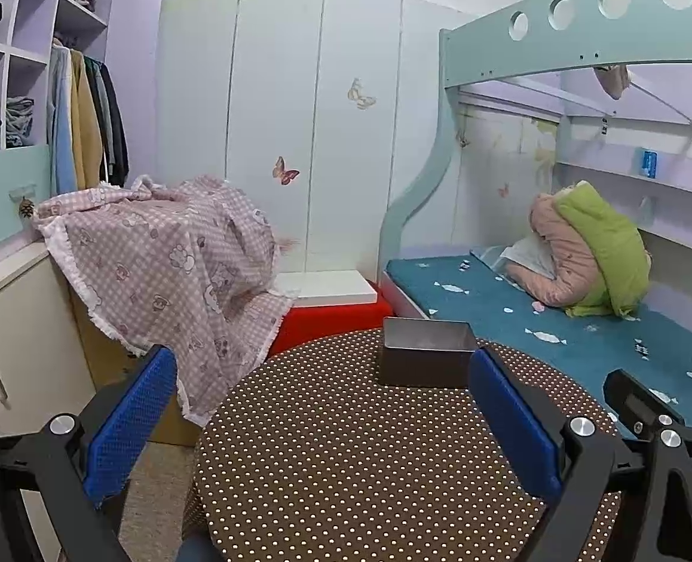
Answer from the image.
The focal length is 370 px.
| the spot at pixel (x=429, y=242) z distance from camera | 1.93 metres |
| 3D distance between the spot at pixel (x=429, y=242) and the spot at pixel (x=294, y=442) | 1.66 metres |
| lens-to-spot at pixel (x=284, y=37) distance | 1.38 metres |
